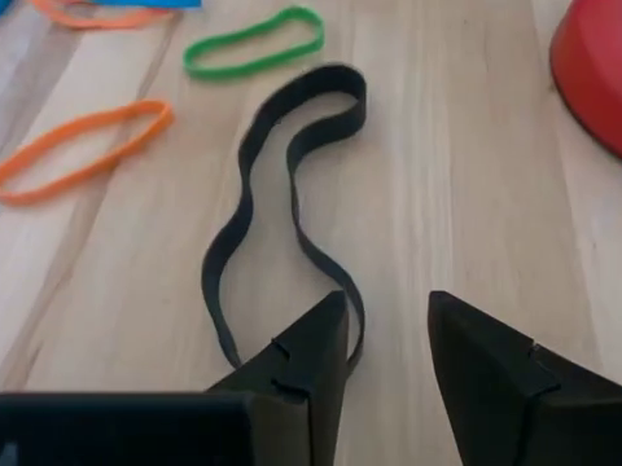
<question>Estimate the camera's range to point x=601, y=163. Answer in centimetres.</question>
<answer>~16.2 cm</answer>
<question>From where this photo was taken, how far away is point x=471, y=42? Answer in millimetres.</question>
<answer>~202 mm</answer>
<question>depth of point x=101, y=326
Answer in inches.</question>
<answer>~5.8 in</answer>
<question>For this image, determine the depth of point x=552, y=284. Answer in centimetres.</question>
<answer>~14.1 cm</answer>
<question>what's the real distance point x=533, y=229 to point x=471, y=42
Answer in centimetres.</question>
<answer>~10.6 cm</answer>
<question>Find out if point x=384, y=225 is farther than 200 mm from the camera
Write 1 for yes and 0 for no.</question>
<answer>0</answer>
